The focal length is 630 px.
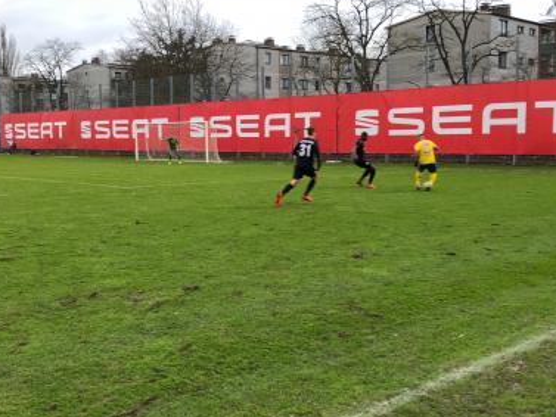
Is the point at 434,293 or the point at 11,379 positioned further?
the point at 434,293

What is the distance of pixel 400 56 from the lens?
191 feet

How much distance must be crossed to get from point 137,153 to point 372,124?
16067 mm

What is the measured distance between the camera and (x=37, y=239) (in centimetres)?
924

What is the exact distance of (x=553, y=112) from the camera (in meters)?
23.5

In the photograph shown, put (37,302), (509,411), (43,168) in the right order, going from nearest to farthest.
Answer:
(509,411) → (37,302) → (43,168)

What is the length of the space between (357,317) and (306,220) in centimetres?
581

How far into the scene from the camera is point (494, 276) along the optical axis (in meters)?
6.46

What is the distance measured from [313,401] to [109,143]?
4057 centimetres

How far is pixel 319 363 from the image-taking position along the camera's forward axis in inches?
163

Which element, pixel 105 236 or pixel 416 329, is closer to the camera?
pixel 416 329

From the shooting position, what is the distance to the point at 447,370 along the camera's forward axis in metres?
3.97

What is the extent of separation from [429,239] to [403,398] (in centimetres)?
538

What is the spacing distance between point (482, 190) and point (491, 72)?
109ft

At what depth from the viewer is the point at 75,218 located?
11445mm

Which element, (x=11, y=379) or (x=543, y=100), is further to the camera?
(x=543, y=100)

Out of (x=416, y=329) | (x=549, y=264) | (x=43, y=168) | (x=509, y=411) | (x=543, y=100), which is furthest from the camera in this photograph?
(x=43, y=168)

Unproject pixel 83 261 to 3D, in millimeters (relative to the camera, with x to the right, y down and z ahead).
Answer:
(-2329, 636, 7542)

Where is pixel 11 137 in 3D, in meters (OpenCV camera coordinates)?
(-21.53, -5.71, 51.01)

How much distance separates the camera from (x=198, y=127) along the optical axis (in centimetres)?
3660

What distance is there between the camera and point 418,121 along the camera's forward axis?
27.3m

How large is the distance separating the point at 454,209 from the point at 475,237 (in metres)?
3.27

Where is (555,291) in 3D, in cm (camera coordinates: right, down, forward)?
(261, 78, 587)
